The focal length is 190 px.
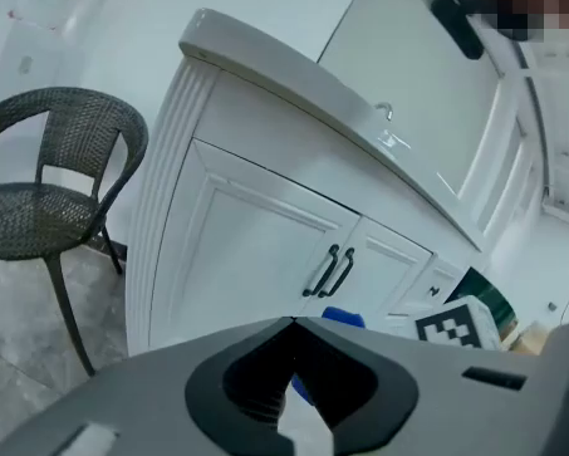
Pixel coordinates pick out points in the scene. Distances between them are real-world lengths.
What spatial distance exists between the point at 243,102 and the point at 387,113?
0.604 meters

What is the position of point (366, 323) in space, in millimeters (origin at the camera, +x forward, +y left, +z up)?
(488, -234, -280)

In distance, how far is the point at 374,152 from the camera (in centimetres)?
26.0

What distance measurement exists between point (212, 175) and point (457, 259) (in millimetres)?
740

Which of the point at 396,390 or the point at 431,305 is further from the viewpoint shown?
the point at 431,305

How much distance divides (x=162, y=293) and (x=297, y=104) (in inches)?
14.35

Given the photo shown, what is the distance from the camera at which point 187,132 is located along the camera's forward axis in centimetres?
21.0

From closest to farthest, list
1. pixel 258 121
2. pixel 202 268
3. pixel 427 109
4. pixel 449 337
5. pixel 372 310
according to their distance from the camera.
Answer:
pixel 449 337, pixel 258 121, pixel 202 268, pixel 372 310, pixel 427 109

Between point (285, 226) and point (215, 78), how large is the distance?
229 millimetres

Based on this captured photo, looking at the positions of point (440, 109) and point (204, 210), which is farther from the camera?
point (440, 109)

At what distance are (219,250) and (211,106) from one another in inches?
8.08

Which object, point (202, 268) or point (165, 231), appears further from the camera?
point (202, 268)

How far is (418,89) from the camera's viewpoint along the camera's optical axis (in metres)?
0.911

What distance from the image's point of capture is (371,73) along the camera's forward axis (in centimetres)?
83.1

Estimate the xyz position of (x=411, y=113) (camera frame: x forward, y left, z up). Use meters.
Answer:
(0.968, -0.818, 0.750)

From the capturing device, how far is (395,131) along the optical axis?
239 mm

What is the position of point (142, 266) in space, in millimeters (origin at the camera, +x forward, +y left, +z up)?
(266, 229, -63)

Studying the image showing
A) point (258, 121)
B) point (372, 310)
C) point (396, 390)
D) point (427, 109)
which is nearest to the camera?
point (396, 390)

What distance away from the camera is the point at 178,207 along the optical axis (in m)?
0.246

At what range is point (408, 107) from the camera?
0.949m

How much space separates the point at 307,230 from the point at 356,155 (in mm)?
145

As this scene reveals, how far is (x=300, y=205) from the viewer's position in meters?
0.288

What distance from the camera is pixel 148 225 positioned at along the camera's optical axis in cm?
24.4
